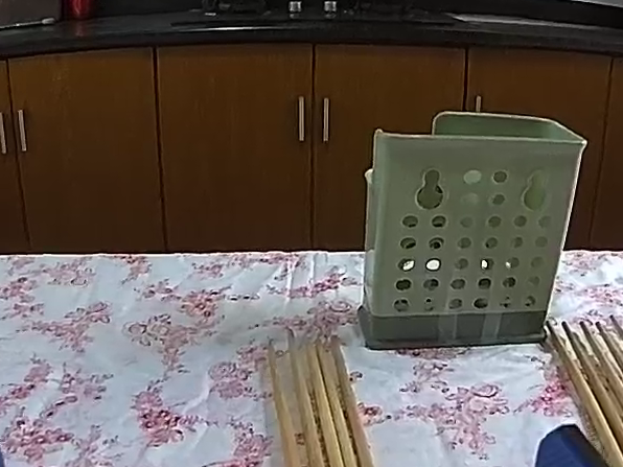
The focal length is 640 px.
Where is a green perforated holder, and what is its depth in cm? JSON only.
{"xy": [468, 231], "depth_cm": 37.6}
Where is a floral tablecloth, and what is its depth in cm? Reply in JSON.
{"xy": [90, 414], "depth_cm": 34.3}
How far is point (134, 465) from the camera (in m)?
0.305
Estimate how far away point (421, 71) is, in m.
1.460
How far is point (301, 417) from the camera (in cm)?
34.1
